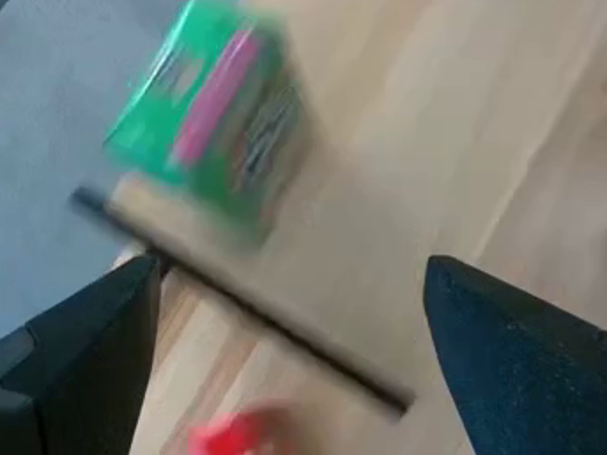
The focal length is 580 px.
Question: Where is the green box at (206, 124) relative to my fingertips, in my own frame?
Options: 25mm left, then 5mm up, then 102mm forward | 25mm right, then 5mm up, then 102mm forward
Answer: 25mm left, then 5mm up, then 102mm forward

